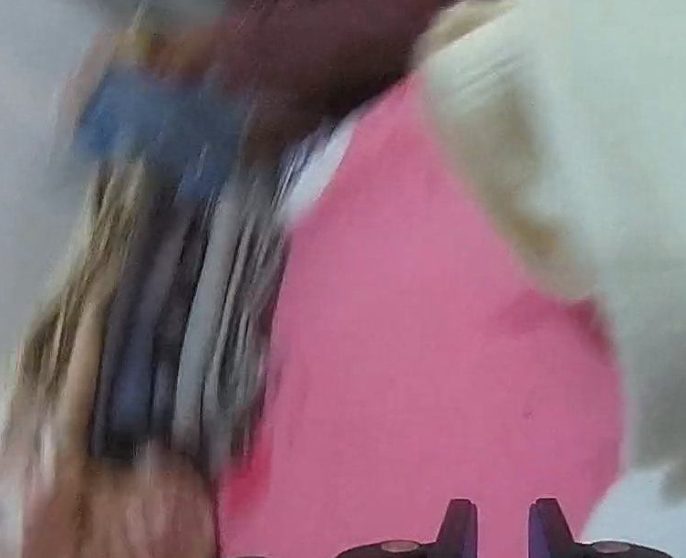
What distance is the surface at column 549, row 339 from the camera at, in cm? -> It's about 27.7 cm away.
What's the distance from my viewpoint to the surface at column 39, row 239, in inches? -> Looks like 55.7 in.
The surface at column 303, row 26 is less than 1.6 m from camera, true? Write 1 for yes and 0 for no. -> 1
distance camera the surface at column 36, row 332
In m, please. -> Around 0.419 m.
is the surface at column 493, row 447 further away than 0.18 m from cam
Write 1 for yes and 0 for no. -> 1
